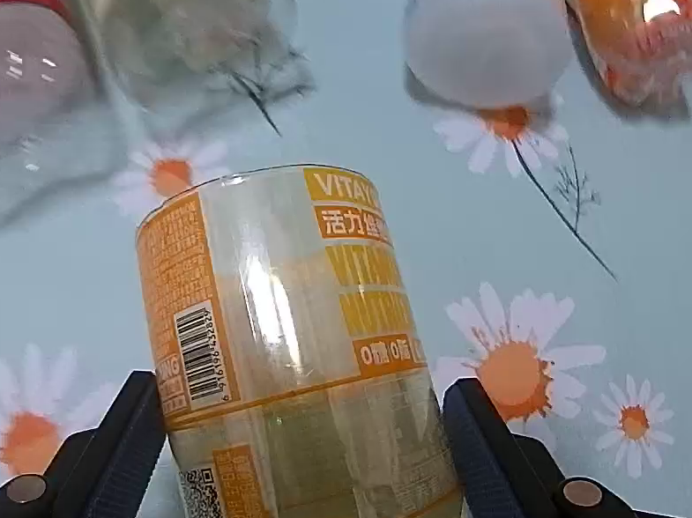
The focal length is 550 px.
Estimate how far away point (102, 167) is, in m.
0.184
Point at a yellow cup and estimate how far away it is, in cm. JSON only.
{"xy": [299, 377], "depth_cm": 9.1}
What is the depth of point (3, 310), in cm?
16.2
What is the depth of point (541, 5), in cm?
15.7
